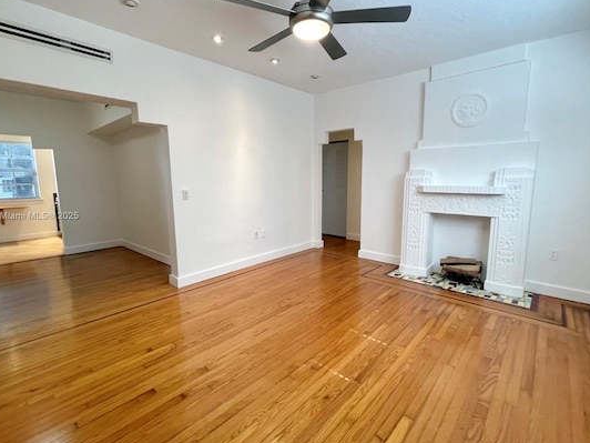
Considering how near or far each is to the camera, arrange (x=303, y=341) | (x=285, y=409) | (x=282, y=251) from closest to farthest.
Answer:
(x=285, y=409) < (x=303, y=341) < (x=282, y=251)

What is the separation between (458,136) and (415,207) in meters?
1.04

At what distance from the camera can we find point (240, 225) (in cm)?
422

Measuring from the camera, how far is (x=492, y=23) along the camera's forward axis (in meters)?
2.70

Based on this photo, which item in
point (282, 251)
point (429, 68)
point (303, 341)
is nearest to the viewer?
point (303, 341)

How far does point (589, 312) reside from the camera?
2899 millimetres

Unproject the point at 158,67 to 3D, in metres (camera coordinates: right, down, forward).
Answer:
(-1.55, -1.75, 3.13)

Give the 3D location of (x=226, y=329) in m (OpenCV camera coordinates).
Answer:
(-0.64, 0.99, 2.62)

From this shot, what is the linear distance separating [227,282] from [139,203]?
2826 millimetres

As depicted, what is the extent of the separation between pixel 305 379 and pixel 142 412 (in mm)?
1029

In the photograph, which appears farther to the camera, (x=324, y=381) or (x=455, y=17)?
(x=455, y=17)

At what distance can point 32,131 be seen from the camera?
16.0 feet

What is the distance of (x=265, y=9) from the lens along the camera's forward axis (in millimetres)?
1919

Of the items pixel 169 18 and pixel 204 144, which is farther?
pixel 204 144

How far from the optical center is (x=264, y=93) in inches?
169

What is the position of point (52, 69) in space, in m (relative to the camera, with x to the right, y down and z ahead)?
(-2.18, -1.37, 2.47)

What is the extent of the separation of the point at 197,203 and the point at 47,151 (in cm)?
604

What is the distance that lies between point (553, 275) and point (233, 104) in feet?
14.6

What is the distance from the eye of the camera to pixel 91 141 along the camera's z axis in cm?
551

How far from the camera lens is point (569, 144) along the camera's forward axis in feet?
9.84

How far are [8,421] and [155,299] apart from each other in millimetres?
1657

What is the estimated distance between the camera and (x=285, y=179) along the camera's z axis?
15.9 ft

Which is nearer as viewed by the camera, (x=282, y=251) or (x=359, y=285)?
(x=359, y=285)
